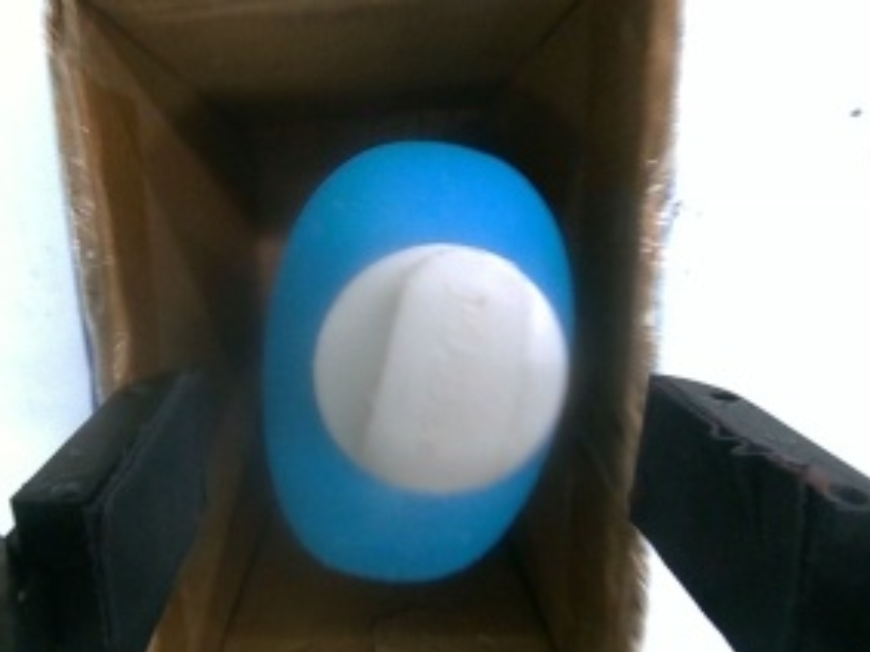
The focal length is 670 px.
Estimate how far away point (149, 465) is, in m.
0.078
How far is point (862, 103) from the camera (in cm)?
25.8
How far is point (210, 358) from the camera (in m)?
0.182
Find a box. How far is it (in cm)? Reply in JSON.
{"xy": [225, 96], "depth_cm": 19.2}
